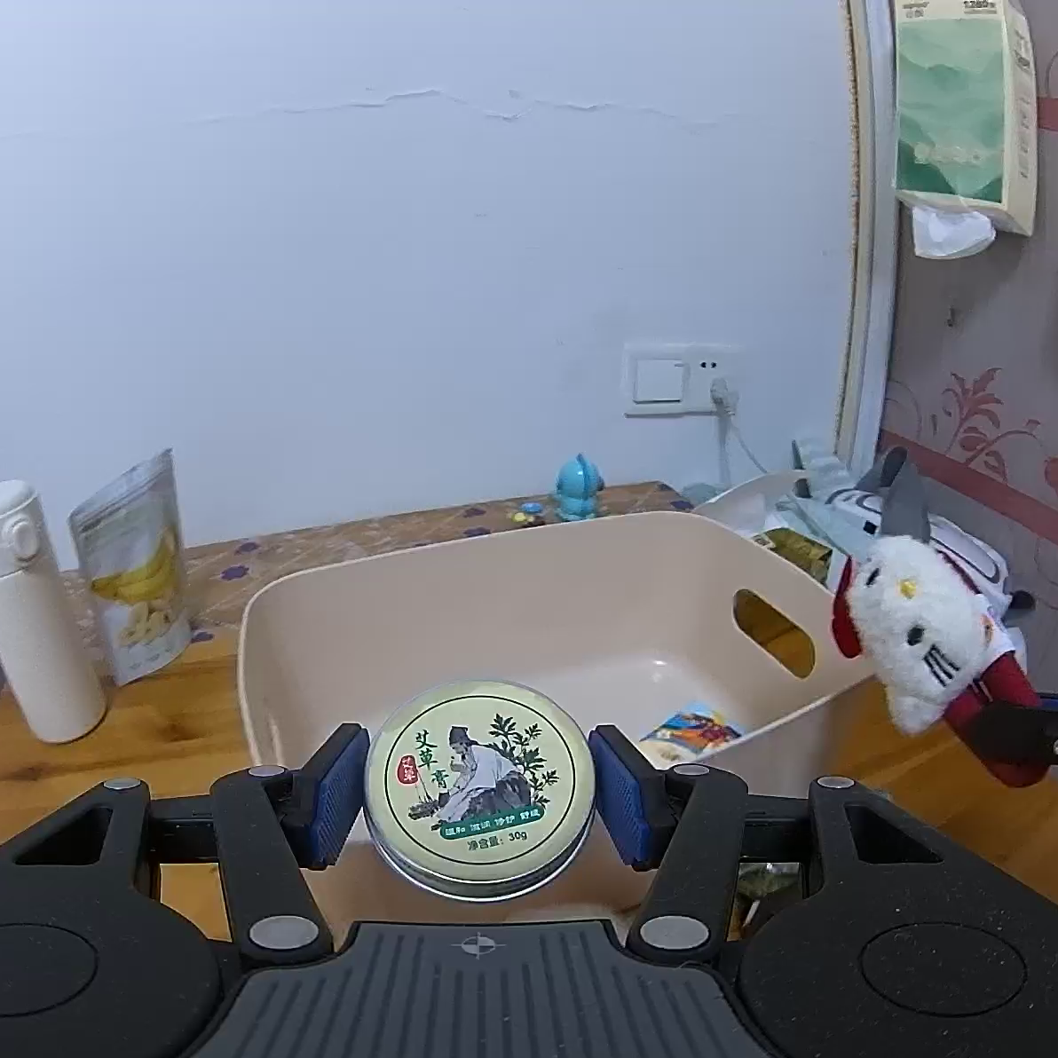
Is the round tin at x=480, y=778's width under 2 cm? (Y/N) N
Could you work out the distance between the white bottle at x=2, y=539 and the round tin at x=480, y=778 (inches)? About 14.0 in apart.
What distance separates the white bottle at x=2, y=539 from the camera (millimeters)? 327 mm.
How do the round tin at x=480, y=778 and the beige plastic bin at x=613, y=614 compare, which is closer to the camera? The closer one is the round tin.
